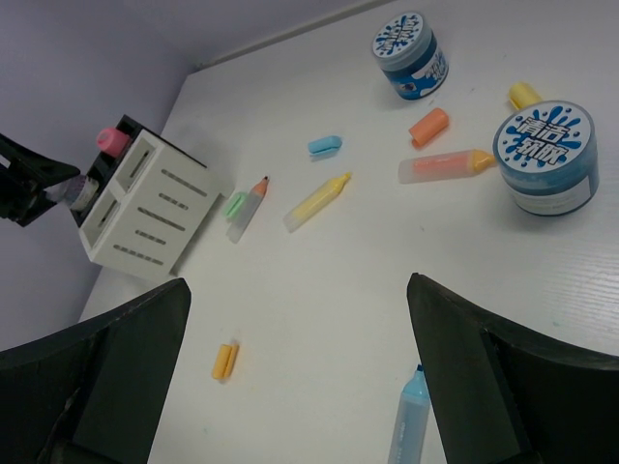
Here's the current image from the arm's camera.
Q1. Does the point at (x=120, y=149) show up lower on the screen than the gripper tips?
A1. No.

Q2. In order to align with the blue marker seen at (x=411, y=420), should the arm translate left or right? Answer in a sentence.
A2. Relative to my fingers, the blue marker seen at (x=411, y=420) is on my right.

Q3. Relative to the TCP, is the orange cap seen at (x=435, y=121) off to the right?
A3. yes

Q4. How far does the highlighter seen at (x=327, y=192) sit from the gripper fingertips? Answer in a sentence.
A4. From the end effector fingertips to the highlighter seen at (x=327, y=192) it is 32.0 cm.

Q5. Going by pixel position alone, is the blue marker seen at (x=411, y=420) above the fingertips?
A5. No.

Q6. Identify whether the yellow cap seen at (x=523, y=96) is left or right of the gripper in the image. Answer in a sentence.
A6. Relative to the end effector, the yellow cap seen at (x=523, y=96) falls on the right.

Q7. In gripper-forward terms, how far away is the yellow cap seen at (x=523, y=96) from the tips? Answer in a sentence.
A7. Looking down the gripper's axis, the fingertips are behind the yellow cap seen at (x=523, y=96) by 23.6 cm.

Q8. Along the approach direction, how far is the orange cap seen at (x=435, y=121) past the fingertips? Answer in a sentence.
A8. In the pointing direction, the distance still to close between the jaws and the orange cap seen at (x=435, y=121) is 26.4 cm.

